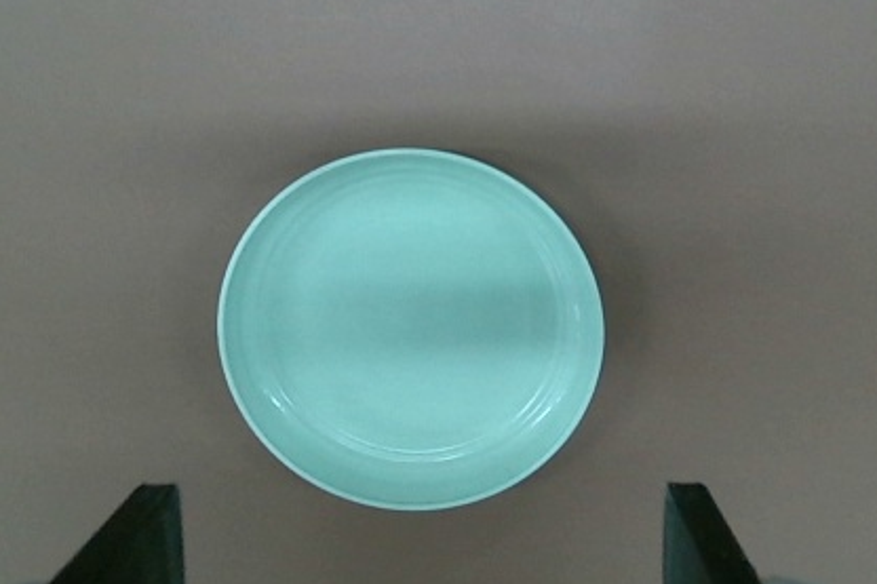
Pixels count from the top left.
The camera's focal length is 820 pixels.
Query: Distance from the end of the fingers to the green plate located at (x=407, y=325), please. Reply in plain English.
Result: Distance from the fingertips to the green plate located at (x=407, y=325): 27.6 centimetres.
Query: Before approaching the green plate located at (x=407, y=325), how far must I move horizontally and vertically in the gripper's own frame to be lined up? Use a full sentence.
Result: Shift 2.7 centimetres to the left and 3.3 centimetres down.
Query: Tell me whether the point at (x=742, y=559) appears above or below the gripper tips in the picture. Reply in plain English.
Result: The point at (x=742, y=559) appears below the gripper tips in the picture.
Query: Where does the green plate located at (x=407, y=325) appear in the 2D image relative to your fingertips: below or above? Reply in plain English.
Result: The green plate located at (x=407, y=325) appears above the fingertips in the 2D image.
